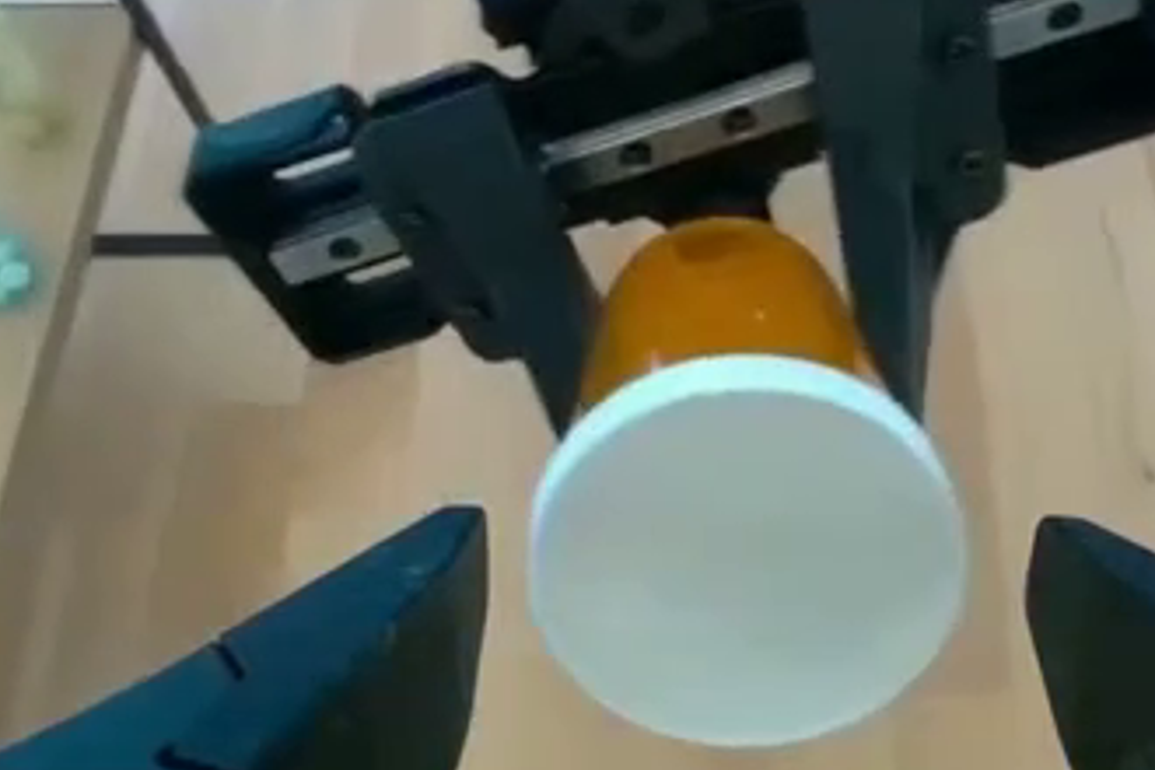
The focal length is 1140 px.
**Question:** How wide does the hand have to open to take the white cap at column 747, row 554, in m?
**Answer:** 0.044 meters

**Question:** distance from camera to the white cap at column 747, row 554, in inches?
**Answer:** 4.5 inches

